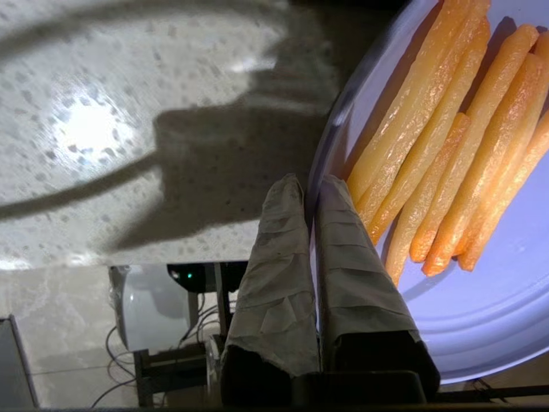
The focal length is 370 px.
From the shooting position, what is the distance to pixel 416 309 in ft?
0.626

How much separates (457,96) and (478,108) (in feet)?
0.047

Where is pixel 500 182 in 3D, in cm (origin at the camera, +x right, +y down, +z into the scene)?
(9.5, -1.0, 15.7)

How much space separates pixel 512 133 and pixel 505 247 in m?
0.072

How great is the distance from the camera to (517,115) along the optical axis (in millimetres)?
144

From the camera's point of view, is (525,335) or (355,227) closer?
(355,227)

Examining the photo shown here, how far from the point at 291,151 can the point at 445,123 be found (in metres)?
0.058

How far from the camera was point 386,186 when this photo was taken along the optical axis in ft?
0.467

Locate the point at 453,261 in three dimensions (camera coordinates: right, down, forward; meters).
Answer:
(0.089, 0.028, 0.186)

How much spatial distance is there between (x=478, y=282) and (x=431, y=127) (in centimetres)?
10.0

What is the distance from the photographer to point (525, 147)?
0.151 metres

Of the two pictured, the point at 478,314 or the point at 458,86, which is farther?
the point at 478,314

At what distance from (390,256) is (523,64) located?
0.089 meters

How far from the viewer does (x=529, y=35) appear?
136mm

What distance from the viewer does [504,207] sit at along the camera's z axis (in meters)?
0.164

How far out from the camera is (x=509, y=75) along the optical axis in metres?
0.139

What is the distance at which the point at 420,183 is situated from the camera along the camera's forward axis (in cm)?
15.4

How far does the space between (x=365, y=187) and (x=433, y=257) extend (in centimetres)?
5.6

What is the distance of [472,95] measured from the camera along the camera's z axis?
5.78 inches

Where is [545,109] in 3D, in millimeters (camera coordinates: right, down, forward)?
(113, -40, 156)
